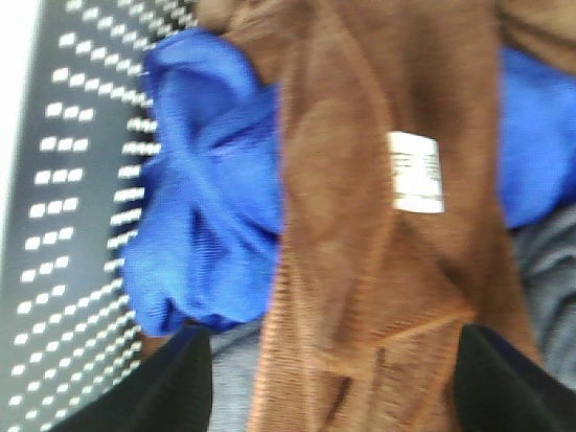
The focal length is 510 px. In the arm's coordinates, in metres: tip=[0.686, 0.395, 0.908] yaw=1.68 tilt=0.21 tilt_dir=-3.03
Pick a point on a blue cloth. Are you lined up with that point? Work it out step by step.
Blue cloth: at (204, 231)
Spot straight below the gripper: (330, 322)
Error right in the image ~ -0.053 m
Error up in the image ~ 0.014 m
Image right, in the arm's axes = (cos(yaw), sin(yaw)) = (cos(1.68), sin(1.68)) = (-0.109, 0.994)
Image up, in the arm's axes = (-sin(yaw), cos(yaw)) = (-0.994, -0.109)
Move = error right * image right + error up * image up = -0.053 * (-0.109, 0.994) + 0.014 * (-0.994, -0.109) = (-0.008, -0.054) m
Goal = tip + move = (0.686, 0.395) + (-0.008, -0.054) = (0.678, 0.341) m
Distance to move = sqrt((-0.008)**2 + (-0.054)**2) = 0.055 m
Lined up (within 0.02 m)? 0.055 >= 0.02, so no
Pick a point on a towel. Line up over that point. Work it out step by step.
Towel: at (354, 272)
Spot straight below the gripper: (330, 322)
Error right in the image ~ 0.007 m
Error up in the image ~ 0.014 m
Image right, in the arm's axes = (cos(yaw), sin(yaw)) = (cos(1.68), sin(1.68)) = (-0.109, 0.994)
Image up, in the arm's axes = (-sin(yaw), cos(yaw)) = (-0.994, -0.109)
Move = error right * image right + error up * image up = 0.007 * (-0.109, 0.994) + 0.014 * (-0.994, -0.109) = (-0.015, 0.005) m
Goal = tip + move = (0.686, 0.395) + (-0.015, 0.005) = (0.671, 0.400) m
Distance to move = sqrt((-0.015)**2 + 0.005**2) = 0.016 m
Already lined up (within 0.02 m)? 0.016 < 0.02, so yes
